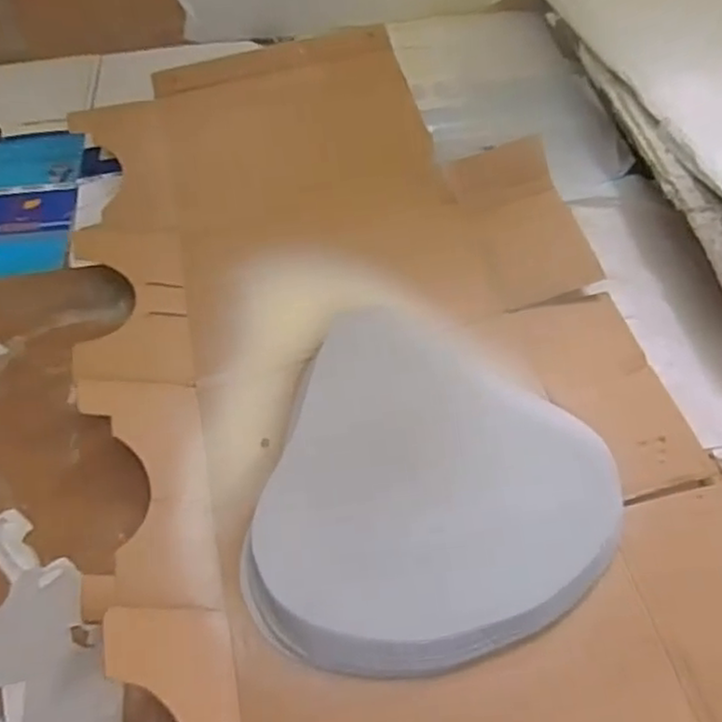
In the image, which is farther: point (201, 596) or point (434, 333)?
point (434, 333)

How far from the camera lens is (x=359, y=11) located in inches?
43.86

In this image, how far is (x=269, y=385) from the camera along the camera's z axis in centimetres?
74.9

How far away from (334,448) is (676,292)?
45.5cm

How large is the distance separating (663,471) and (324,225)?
0.476 metres

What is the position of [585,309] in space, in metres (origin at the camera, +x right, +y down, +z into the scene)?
(0.255, -0.058, 0.774)

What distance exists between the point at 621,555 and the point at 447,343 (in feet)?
0.902

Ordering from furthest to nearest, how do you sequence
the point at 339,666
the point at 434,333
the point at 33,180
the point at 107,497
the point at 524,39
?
the point at 524,39
the point at 33,180
the point at 434,333
the point at 107,497
the point at 339,666

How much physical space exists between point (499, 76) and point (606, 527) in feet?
2.399

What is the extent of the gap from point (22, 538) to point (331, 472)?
317 millimetres

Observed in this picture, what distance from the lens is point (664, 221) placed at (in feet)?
2.745

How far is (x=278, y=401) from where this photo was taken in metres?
0.738

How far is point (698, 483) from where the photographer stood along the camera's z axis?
0.660 meters

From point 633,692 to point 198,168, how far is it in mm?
767

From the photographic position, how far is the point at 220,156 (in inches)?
35.74

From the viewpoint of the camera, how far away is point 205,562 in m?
0.635

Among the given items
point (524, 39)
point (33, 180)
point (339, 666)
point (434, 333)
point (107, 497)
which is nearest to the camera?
point (339, 666)

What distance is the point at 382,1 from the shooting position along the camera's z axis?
110.5 cm

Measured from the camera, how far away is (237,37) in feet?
3.732

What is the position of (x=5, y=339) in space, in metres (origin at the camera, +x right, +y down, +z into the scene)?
(-0.418, -0.025, 0.808)

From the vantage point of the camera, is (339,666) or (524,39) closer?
(339,666)

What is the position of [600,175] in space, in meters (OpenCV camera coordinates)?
(0.317, -0.246, 0.902)

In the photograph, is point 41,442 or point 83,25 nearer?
point 41,442
